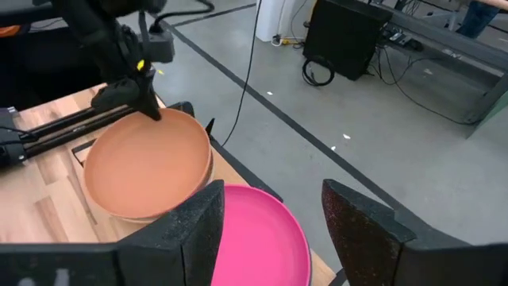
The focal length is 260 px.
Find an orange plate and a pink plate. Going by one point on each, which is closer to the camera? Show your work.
Orange plate: pixel (147, 163), depth ≈ 43.7 cm
Pink plate: pixel (263, 258), depth ≈ 34.7 cm
Comparison: 34.7 < 43.7
Closer to the camera: pink plate
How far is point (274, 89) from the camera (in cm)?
232.5
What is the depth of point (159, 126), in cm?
45.3
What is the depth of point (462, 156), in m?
1.953
